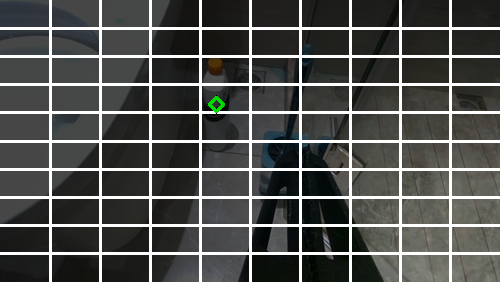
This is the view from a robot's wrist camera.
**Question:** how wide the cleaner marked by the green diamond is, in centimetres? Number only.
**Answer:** 6.2

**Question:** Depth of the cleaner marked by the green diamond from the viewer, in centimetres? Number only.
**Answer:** 72.6

